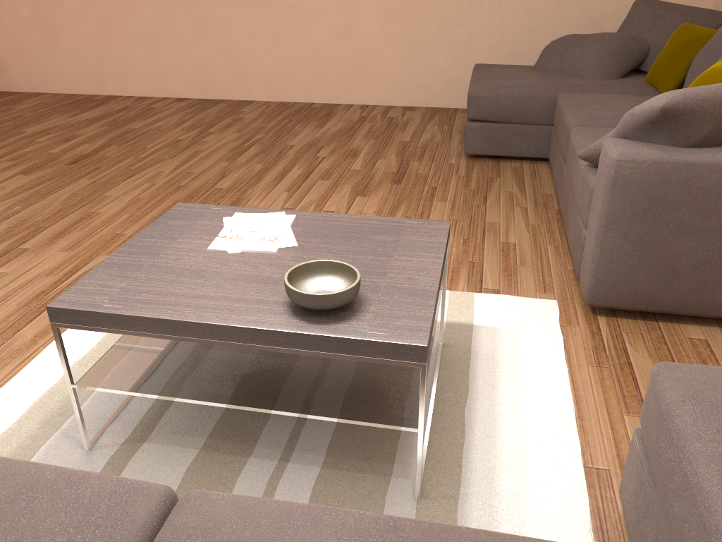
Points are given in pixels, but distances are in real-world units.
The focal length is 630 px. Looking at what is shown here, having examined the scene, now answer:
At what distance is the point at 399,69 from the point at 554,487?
535cm

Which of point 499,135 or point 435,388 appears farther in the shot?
point 499,135

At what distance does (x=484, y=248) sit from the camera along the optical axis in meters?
3.47

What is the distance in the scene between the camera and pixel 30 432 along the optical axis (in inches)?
84.4

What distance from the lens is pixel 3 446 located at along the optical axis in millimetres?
2082

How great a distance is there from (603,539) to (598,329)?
3.75 feet

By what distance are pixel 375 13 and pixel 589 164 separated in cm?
398

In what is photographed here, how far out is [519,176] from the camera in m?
4.56

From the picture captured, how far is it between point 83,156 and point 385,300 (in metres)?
4.13

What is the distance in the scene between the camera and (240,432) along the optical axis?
214 cm

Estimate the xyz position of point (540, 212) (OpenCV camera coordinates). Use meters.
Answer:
(1.13, -0.37, 3.94)

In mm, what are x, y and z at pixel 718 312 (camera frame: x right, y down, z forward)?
(1524, 179, 2663)

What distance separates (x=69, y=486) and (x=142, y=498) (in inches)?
6.0

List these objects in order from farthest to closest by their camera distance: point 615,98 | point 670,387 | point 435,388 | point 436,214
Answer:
point 615,98 → point 436,214 → point 435,388 → point 670,387

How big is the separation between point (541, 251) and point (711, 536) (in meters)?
2.38

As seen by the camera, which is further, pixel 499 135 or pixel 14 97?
pixel 14 97

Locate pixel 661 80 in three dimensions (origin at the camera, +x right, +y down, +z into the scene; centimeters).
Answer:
(212, -134, 441)

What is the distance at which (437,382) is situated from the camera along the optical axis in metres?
2.38

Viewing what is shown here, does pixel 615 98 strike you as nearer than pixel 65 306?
No

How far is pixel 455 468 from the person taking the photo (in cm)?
199

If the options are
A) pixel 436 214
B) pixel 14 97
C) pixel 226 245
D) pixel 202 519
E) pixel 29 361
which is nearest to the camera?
pixel 202 519

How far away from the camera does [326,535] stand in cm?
109

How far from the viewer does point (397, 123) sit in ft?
19.6
